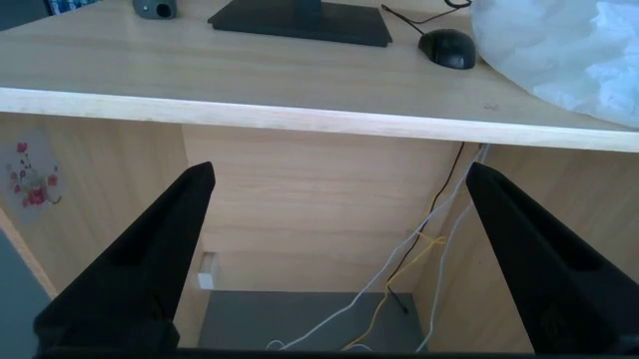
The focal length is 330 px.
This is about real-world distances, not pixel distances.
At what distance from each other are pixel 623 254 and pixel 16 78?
2.456ft

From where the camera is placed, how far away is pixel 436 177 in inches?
33.94

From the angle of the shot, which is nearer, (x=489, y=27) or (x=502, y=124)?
(x=502, y=124)

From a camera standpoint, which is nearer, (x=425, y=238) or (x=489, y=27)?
(x=489, y=27)

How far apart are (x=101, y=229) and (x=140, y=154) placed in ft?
0.49

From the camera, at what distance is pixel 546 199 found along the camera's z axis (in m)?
0.61

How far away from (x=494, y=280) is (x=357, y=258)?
0.42 metres

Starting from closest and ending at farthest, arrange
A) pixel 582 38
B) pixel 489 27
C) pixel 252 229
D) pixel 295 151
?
pixel 582 38 < pixel 489 27 < pixel 295 151 < pixel 252 229

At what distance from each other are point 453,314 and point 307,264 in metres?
0.46

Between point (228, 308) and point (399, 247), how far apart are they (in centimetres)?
60.5

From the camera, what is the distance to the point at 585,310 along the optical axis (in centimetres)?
7.2

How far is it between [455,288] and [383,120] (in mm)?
818

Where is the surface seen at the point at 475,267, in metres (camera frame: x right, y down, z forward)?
(0.405, 0.197, 0.822)

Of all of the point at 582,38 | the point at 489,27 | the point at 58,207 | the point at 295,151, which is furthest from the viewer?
the point at 295,151

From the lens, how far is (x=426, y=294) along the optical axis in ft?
3.52

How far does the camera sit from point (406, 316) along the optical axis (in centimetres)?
111.4

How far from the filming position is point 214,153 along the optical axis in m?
0.78

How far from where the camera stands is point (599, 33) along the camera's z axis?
26.3cm

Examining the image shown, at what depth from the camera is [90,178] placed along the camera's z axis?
1.462 ft

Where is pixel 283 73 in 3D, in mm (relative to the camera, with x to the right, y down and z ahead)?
(-31, -108, 298)

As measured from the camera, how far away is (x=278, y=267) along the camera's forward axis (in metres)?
1.07

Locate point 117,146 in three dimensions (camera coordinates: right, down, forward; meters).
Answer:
(-0.309, -0.069, 0.499)

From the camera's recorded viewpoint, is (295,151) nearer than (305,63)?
No
